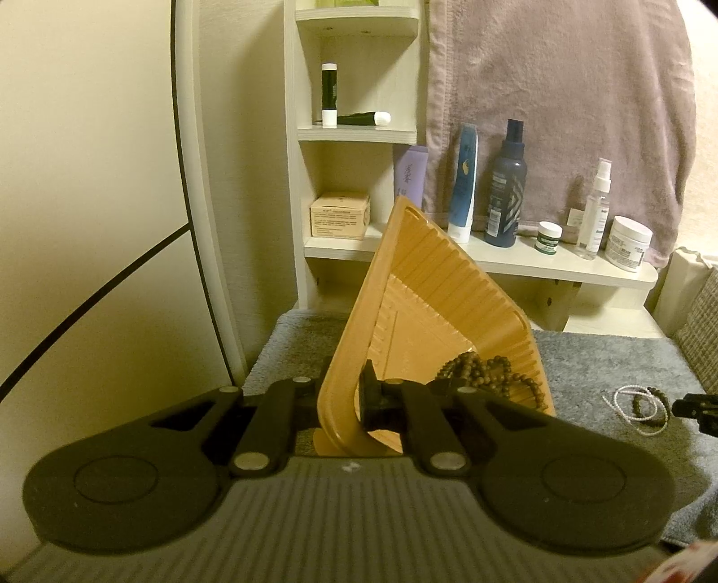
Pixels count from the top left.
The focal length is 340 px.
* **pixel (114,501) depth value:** 0.039 m
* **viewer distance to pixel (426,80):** 0.340 m
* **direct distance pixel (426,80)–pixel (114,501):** 0.435 m
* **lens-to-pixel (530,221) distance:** 0.395 m
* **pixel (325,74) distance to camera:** 0.301 m
